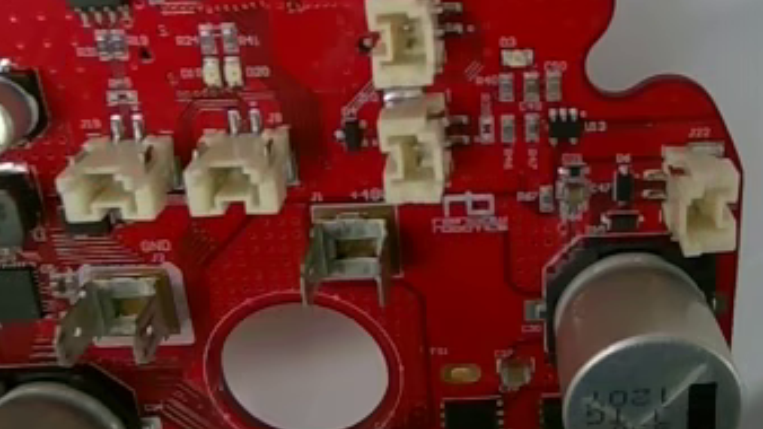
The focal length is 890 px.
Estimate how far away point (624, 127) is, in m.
0.093
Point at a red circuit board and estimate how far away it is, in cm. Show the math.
Location: (472, 281)
Endpoints: (34, 230), (662, 230)
Size in the image = 662 − 34 = 628 px
Real size ≈ 6.7 cm
Distance = focal length × real size ÷ size in the image = 890 × 6.7 ÷ 628 = 9.5 cm
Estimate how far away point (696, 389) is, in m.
0.088
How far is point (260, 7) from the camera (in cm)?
8.5
